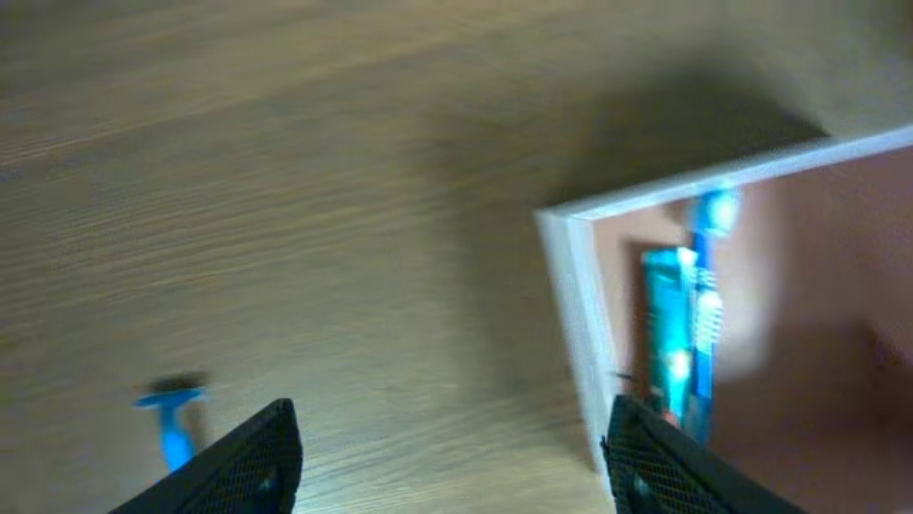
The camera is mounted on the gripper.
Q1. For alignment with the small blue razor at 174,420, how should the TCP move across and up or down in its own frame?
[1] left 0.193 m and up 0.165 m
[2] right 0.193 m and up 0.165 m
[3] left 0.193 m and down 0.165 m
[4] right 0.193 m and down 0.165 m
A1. 3

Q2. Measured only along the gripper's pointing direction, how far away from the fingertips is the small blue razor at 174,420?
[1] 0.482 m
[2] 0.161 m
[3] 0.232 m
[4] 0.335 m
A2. 2

